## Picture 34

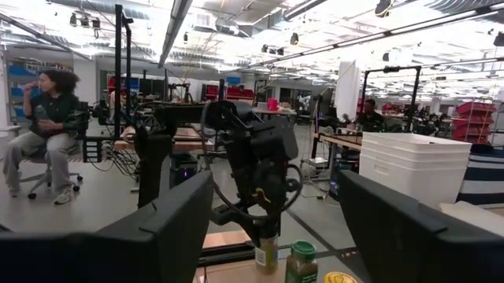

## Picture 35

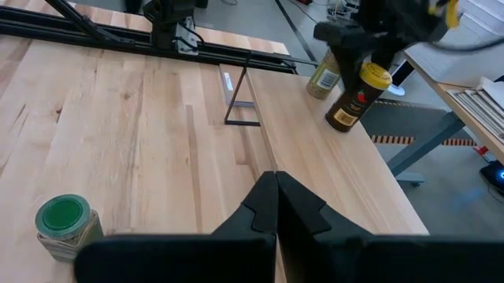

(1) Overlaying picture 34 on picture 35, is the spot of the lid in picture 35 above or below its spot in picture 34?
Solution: above
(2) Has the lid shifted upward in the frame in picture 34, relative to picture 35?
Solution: no
